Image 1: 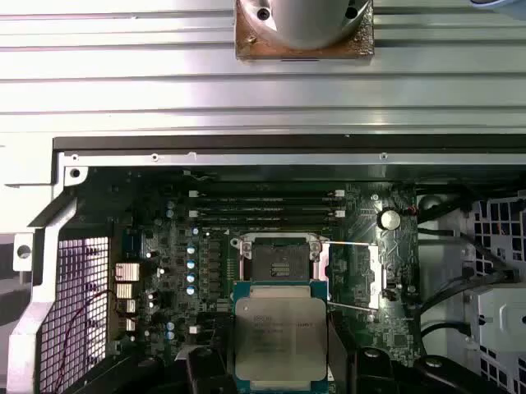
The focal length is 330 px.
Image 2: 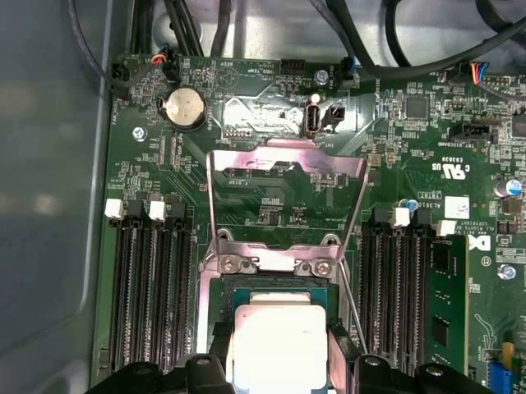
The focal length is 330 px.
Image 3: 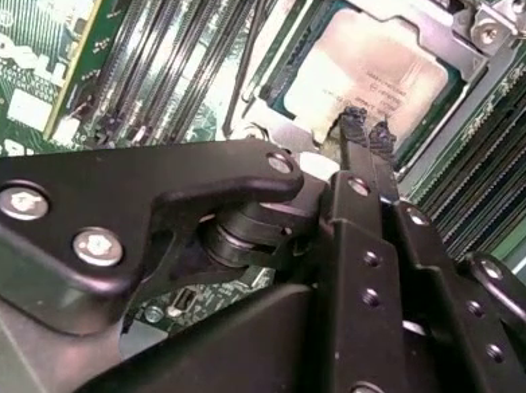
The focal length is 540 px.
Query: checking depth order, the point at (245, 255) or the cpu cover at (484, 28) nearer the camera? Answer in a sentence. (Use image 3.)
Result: The point at (245, 255) is closer to the camera.
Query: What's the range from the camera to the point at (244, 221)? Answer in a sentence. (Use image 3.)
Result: I'd estimate 0.108 m.
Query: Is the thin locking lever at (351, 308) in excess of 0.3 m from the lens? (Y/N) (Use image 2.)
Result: N
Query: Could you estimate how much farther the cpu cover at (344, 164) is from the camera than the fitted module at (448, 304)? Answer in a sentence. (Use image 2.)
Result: That's about 0.023 m.
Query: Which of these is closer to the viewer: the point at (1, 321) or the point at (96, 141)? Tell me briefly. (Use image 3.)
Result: Going with the point at (1, 321).
